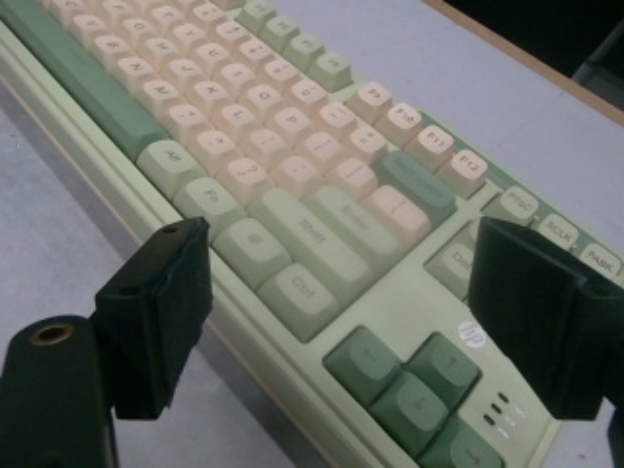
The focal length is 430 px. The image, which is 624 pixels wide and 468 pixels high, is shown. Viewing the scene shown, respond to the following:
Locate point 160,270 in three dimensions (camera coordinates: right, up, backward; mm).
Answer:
(-26, -6, -74)

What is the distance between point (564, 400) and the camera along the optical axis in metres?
0.074

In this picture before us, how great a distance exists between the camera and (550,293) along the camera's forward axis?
0.076 meters

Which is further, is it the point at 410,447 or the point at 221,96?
the point at 221,96

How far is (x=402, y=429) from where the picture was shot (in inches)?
4.69

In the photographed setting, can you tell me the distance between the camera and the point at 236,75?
197mm

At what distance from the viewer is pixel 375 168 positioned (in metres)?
0.182

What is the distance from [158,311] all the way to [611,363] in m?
0.075

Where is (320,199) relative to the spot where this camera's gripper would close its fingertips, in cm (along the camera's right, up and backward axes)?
(-0.4, 1.9, -4.9)

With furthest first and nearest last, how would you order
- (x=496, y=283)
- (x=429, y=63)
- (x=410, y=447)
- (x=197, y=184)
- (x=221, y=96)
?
(x=429, y=63) → (x=221, y=96) → (x=197, y=184) → (x=410, y=447) → (x=496, y=283)

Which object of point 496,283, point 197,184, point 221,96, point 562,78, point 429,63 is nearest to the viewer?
point 496,283

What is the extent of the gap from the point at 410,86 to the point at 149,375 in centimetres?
28.5

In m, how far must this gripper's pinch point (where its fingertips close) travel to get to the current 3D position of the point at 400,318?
0.046

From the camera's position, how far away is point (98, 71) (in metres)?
0.178

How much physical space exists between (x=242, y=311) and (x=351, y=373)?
3.9 cm

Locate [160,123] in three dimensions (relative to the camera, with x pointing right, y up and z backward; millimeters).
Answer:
(-62, 45, -173)

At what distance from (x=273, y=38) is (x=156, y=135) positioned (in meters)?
0.097

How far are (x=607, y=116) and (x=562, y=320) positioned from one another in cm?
41.4

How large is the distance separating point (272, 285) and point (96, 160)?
8.5cm

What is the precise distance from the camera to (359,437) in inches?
4.67

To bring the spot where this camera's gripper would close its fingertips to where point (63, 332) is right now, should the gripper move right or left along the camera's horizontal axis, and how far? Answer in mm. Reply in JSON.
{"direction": "left", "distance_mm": 47}

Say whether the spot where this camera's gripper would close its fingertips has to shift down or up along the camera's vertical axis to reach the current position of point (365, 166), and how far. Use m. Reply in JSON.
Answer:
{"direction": "up", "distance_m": 0.035}

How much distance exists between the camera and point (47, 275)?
145 mm

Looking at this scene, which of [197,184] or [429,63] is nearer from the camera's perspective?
[197,184]

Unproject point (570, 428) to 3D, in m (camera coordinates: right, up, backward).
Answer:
(0.101, -0.076, -0.165)

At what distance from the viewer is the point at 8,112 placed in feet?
0.613

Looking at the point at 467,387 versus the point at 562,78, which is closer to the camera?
the point at 467,387
